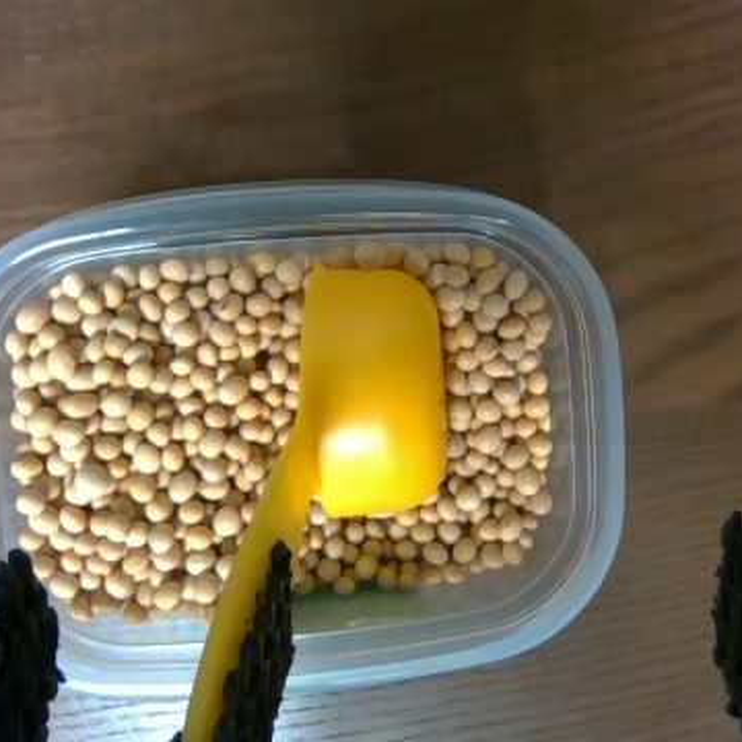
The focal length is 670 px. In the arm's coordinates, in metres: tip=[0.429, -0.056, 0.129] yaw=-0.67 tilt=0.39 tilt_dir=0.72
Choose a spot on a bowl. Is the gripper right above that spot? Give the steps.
Bowl: pixel (378, 637)
Where the gripper would land: (346, 504)
Gap right in the image ≈ 0.009 m
Gap up in the image ≈ -0.037 m
Image right, in the arm's axes = (cos(yaw), sin(yaw)) = (cos(-0.67), sin(-0.67)) = (0.784, -0.621)
Image up, in the arm's axes = (-sin(yaw), cos(yaw)) = (0.621, 0.784)
Move = gap right · image right + gap up · image up = 0.009 · (0.784, -0.621) + (-0.037) · (0.621, 0.784) = (-0.016, -0.035) m
Goal = tip + move = (0.429, -0.056) + (-0.016, -0.035) = (0.413, -0.091) m
Distance to move = √((-0.016)² + (-0.035)²) = 0.038 m
Lined up (within 0.02 m)? 0.038 ≥ 0.02, so no
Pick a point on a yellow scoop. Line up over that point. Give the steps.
Yellow scoop: pixel (363, 450)
Where the gripper would land: (346, 504)
Gap right in the image ≈ 0.004 m
Gap up in the image ≈ 0.013 m
Image right, in the arm's axes = (cos(yaw), sin(yaw)) = (cos(-0.67), sin(-0.67)) = (0.784, -0.621)
Image up, in the arm's axes = (-sin(yaw), cos(yaw)) = (0.621, 0.784)
Move = gap right · image right + gap up · image up = 0.004 · (0.784, -0.621) + 0.013 · (0.621, 0.784) = (0.011, 0.008) m
Goal = tip + move = (0.429, -0.056) + (0.011, 0.008) = (0.440, -0.048) m
Distance to move = √(0.011² + 0.008²) = 0.014 m
Already lined up (within 0.02 m)? 0.014 < 0.02, so yes
